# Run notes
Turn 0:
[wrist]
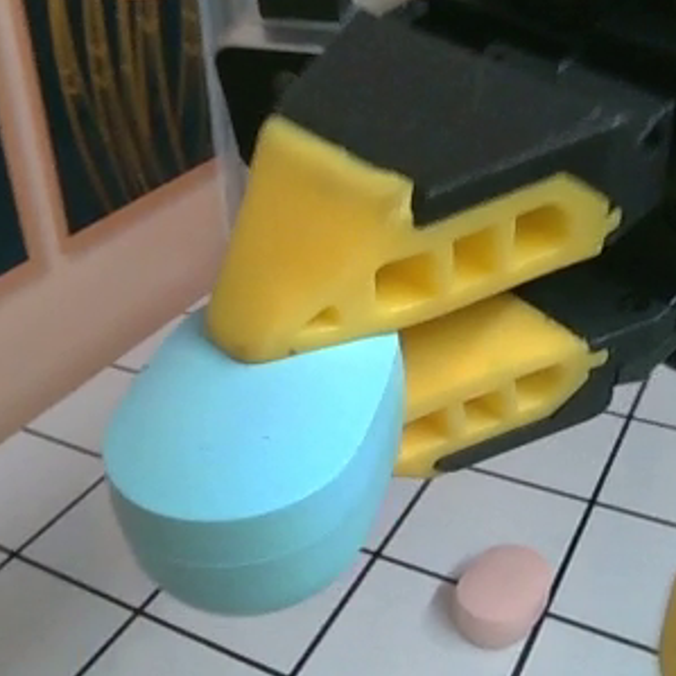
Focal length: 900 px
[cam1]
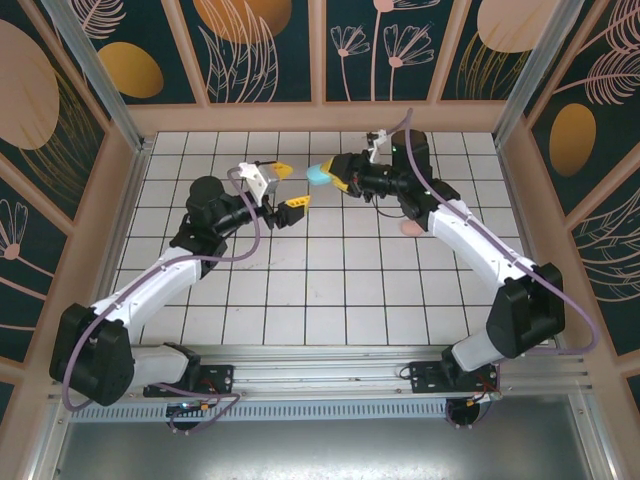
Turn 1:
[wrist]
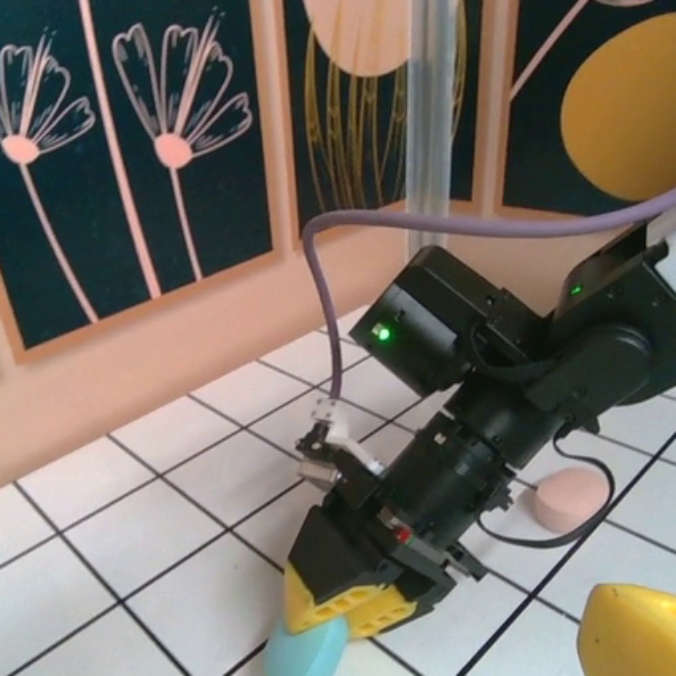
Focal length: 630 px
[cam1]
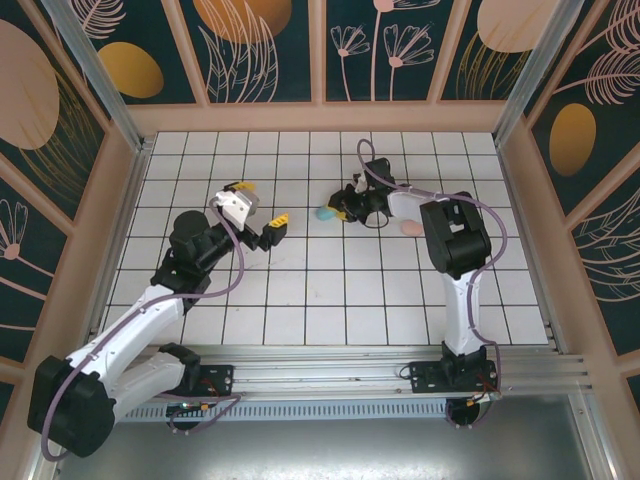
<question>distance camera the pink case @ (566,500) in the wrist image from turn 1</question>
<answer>It's 45.9 centimetres away.</answer>
